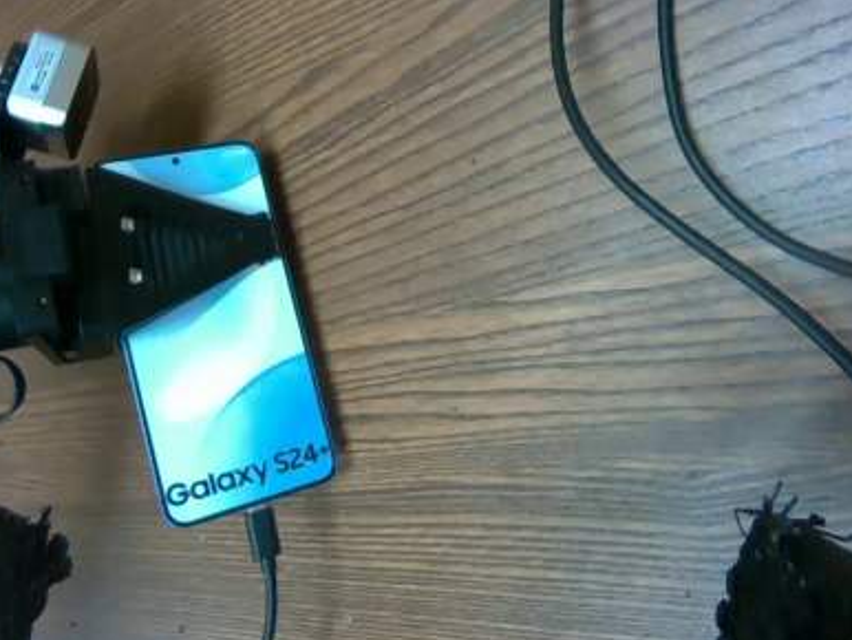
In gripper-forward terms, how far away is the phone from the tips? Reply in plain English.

7.3 inches ahead.

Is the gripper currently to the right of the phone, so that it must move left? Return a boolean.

true

